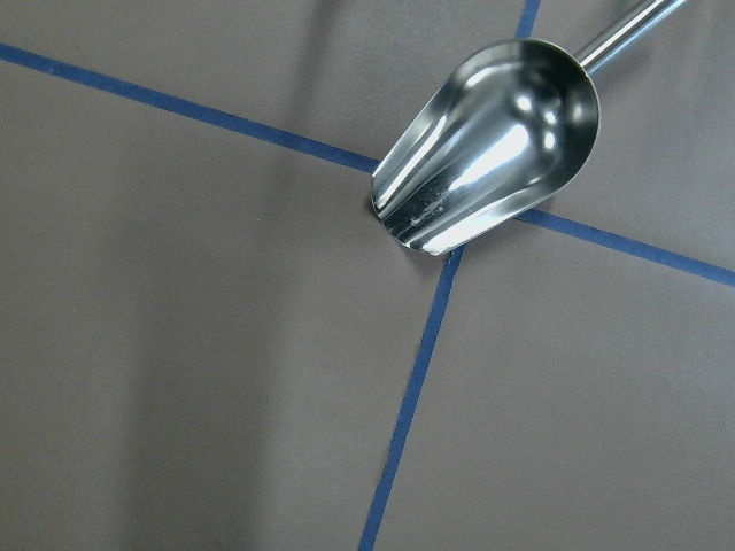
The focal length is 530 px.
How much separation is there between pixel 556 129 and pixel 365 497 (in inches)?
10.66

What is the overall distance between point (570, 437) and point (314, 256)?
21.7 cm

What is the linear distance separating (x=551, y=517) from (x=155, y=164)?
1.180 ft

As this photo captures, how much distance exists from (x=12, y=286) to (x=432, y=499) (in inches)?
12.29

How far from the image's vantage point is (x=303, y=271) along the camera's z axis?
354 millimetres

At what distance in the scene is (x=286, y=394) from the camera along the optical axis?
14.02 inches

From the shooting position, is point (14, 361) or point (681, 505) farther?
point (681, 505)

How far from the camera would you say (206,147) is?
348 mm

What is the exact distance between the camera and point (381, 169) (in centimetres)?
34.5

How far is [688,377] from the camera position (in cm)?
37.2

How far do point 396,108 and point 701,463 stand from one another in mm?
327

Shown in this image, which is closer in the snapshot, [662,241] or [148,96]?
[148,96]

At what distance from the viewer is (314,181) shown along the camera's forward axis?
0.352 meters

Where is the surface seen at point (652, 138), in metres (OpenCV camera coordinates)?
(0.195, -0.093, 0.364)

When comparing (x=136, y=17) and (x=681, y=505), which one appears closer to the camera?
(x=136, y=17)

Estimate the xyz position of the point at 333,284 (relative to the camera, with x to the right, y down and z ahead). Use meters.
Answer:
(-0.024, 0.007, 0.356)

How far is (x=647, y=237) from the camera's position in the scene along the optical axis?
36.7 centimetres

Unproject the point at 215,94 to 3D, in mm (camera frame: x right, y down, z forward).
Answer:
(-100, -117, 347)

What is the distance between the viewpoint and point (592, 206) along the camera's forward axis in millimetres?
364

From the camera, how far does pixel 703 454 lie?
0.374m
